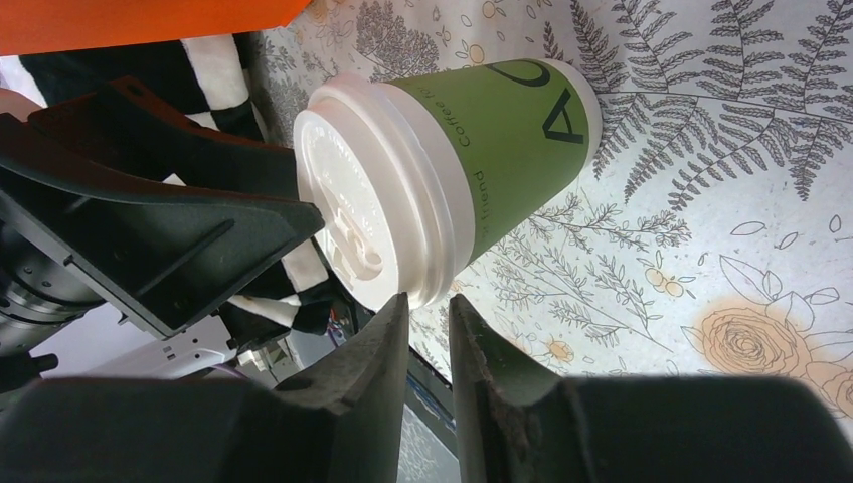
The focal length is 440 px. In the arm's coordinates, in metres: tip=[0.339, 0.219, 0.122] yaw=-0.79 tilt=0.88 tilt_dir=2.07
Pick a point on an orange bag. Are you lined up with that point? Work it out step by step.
Orange bag: at (45, 25)
Where the gripper would land if lowered vertically: (431, 297)
Error right in the picture ≈ -0.257 m
Error up in the picture ≈ 0.058 m
Picture right, in the arm's axes = (cos(yaw), sin(yaw)) = (cos(-0.79), sin(-0.79)) = (0.704, -0.710)
Picture up, in the arm's axes = (-sin(yaw), cos(yaw)) = (0.710, 0.704)
Move = error right × picture right + error up × picture up = -0.257 × (0.704, -0.710) + 0.058 × (0.710, 0.704) = (-0.140, 0.223) m
Target = tip + move = (0.339, 0.219) + (-0.140, 0.223) = (0.199, 0.442) m
Length of the move = √((-0.140)² + 0.223²) = 0.263 m
Lined up (within 0.02 m)? 0.263 ≥ 0.02, so no
